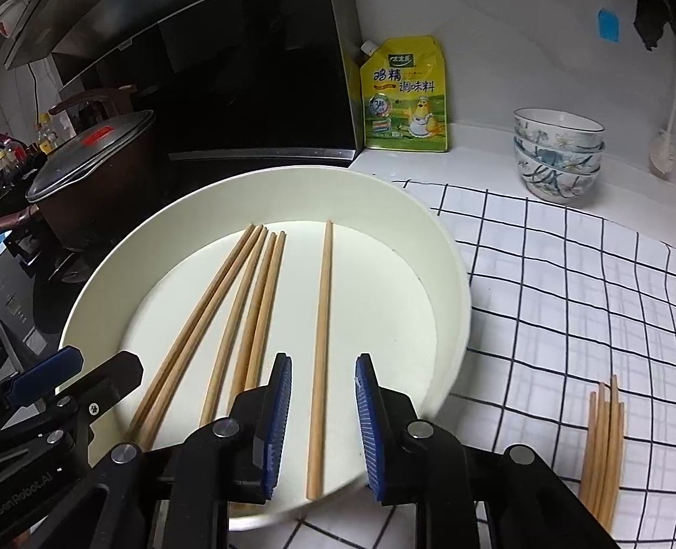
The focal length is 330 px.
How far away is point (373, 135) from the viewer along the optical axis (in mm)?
478

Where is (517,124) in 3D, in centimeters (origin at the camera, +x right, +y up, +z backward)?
(21.2, 17.7, -32.2)

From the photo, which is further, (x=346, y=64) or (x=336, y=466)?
(x=346, y=64)

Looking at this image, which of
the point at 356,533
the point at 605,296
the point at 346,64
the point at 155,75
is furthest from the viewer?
the point at 155,75

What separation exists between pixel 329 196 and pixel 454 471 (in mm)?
264

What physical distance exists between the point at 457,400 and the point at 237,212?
10.24 inches

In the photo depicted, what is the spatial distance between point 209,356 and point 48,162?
0.313 metres

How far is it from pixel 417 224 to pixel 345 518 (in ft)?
0.662

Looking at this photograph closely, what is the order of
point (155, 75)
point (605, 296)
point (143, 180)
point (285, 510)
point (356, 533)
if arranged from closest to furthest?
point (285, 510) < point (356, 533) < point (605, 296) < point (143, 180) < point (155, 75)

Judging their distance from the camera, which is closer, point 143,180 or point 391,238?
point 391,238

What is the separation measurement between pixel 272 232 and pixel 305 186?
5.5 cm

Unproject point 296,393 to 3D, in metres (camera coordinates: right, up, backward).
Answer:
(-0.026, -0.075, -0.201)

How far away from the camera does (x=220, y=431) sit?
7.3 centimetres

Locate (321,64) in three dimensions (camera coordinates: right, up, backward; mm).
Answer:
(-19, 286, -389)

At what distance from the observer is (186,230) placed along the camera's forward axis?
0.305 metres

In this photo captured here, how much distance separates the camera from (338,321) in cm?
23.9

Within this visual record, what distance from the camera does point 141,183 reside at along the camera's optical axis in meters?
0.311

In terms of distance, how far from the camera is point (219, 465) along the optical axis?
0.205 ft

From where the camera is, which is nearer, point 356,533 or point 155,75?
point 356,533

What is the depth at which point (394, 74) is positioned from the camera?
0.417m

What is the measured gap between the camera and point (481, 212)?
12.89 inches

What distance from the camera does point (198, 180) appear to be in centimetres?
52.5

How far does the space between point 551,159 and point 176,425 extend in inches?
16.71
